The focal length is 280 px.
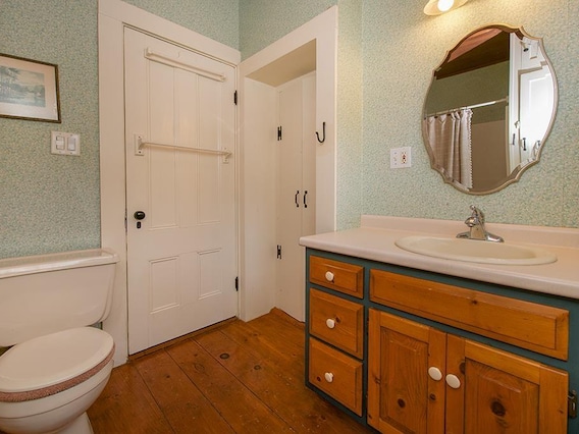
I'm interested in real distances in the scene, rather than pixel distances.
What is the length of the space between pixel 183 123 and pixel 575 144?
80.7 inches

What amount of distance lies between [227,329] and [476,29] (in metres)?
2.36

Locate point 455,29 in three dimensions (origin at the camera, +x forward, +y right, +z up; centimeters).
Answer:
(141, 81, 93)

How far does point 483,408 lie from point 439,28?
1.66m

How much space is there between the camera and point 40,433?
3.13 ft

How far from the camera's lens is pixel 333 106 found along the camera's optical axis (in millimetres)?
1624

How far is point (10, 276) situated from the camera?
1174mm

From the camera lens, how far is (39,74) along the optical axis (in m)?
1.43

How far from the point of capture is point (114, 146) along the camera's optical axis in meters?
1.64

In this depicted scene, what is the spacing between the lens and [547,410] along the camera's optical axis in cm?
76

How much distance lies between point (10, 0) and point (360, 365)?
7.71 ft

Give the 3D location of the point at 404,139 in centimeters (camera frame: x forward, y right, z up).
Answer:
(161, 64, 44)

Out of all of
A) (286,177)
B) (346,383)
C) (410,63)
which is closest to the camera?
(346,383)

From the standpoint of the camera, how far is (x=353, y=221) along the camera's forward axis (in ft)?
5.78

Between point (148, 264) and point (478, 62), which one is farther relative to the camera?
point (148, 264)

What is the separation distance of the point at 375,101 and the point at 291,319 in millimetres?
1717

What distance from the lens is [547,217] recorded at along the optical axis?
1185 mm

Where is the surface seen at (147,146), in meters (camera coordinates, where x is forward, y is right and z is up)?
(1.78, -0.90, 0.45)

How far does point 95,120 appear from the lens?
1586 mm

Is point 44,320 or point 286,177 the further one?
point 286,177

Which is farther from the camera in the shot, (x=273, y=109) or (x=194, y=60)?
(x=273, y=109)

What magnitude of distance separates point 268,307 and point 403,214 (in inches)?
55.5

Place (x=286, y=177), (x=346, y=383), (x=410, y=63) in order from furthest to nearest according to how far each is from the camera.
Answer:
(x=286, y=177)
(x=410, y=63)
(x=346, y=383)
